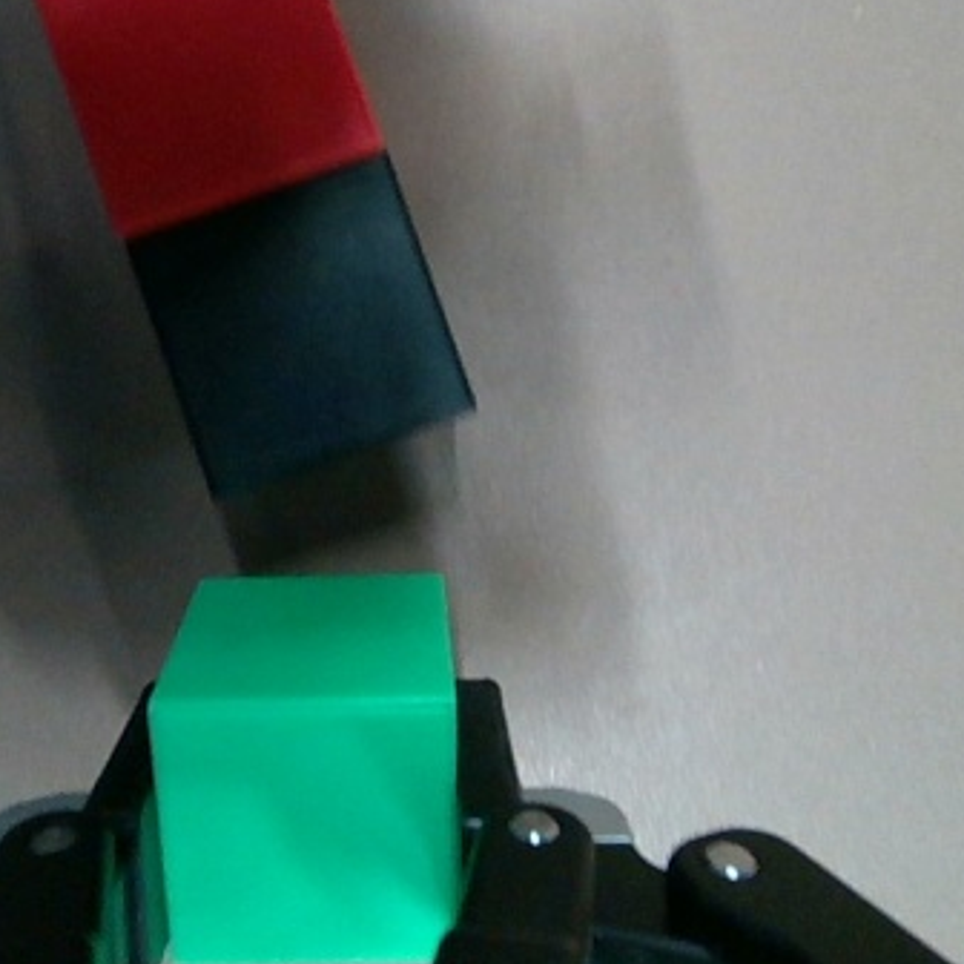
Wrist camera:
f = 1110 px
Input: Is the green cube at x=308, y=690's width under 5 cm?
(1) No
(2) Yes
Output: 2
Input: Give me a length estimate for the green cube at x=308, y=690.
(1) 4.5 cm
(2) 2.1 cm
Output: 1
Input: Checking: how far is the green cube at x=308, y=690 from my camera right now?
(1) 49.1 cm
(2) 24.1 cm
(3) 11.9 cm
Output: 3
